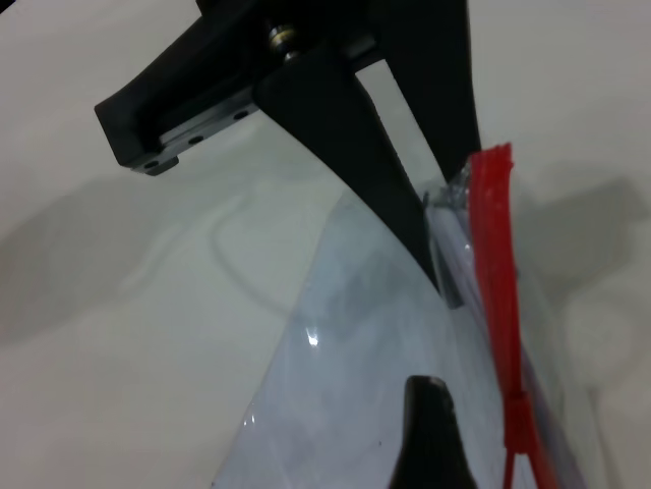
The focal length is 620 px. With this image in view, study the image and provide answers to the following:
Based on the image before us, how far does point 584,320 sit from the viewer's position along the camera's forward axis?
263mm

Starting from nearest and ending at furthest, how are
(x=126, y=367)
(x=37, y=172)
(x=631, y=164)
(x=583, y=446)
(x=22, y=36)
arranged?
(x=583, y=446) → (x=631, y=164) → (x=126, y=367) → (x=37, y=172) → (x=22, y=36)

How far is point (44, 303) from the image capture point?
40.6 cm

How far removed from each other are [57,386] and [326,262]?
177 mm

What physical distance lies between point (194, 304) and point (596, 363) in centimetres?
21.1

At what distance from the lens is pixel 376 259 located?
319 mm

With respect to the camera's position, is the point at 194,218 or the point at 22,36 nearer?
the point at 194,218

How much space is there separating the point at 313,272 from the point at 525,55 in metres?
0.17

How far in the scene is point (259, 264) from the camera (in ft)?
1.15

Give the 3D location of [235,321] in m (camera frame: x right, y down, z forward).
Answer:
(-0.046, 0.039, 0.337)

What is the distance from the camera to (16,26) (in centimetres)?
61.8

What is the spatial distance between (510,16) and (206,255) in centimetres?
22.7

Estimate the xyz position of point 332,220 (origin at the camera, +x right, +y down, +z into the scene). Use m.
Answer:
(0.007, -0.016, 0.344)

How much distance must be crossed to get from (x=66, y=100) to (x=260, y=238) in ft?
0.86

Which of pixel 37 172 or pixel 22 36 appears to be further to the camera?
pixel 22 36

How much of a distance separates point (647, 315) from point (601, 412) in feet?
0.15

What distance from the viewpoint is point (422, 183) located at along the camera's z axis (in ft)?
1.09

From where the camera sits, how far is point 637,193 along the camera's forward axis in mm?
282

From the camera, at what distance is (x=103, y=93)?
1.630 ft

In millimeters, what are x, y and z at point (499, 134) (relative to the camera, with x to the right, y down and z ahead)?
(94, -60, 327)

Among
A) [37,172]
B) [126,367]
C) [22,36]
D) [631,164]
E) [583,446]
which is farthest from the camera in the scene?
[22,36]

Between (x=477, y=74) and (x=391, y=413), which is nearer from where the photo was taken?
(x=391, y=413)

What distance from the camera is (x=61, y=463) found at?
33.8cm
